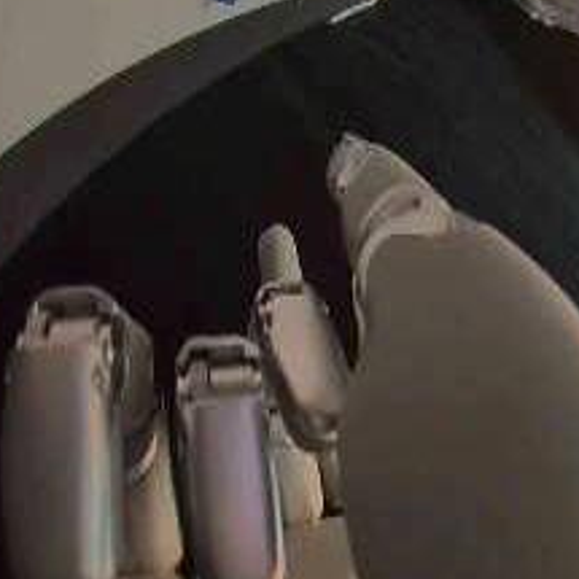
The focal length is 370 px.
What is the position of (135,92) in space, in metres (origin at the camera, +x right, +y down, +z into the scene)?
(-0.132, -0.127, 0.278)

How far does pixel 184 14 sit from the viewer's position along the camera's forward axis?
0.839 ft

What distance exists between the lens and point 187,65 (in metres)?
0.319

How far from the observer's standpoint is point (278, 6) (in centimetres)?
38.6

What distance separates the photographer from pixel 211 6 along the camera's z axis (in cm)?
27.6

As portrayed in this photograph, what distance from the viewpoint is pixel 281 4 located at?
0.386m

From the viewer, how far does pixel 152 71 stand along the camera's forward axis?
0.912 ft

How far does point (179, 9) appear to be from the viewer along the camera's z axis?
0.245 m

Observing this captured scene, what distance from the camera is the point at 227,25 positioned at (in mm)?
327

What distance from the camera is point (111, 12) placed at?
19.1cm
